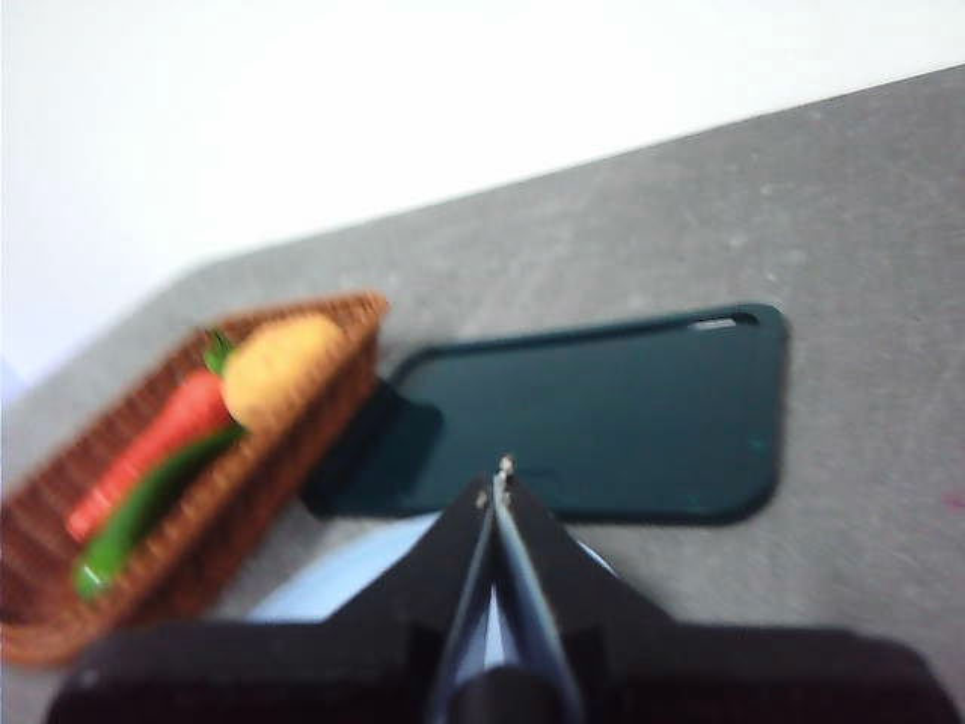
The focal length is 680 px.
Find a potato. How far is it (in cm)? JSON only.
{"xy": [279, 370], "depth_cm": 43.8}
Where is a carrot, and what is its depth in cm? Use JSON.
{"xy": [151, 444], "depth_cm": 45.6}
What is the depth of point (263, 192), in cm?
89.0
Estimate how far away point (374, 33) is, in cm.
72.8
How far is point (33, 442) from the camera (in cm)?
67.2
